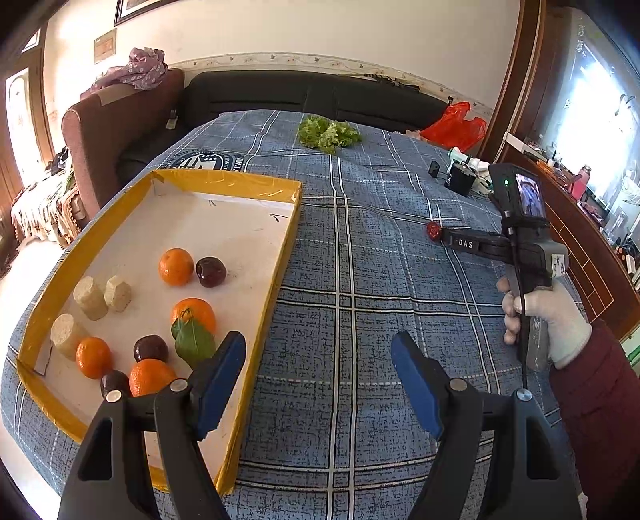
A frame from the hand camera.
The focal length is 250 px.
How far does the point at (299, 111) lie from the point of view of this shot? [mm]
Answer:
1250 mm
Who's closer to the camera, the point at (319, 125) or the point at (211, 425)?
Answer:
the point at (211, 425)
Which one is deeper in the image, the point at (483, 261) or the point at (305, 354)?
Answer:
the point at (483, 261)
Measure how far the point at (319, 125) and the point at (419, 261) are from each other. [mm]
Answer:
404 mm
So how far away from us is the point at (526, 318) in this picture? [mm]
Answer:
184 mm
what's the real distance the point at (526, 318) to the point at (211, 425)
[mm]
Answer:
278 mm
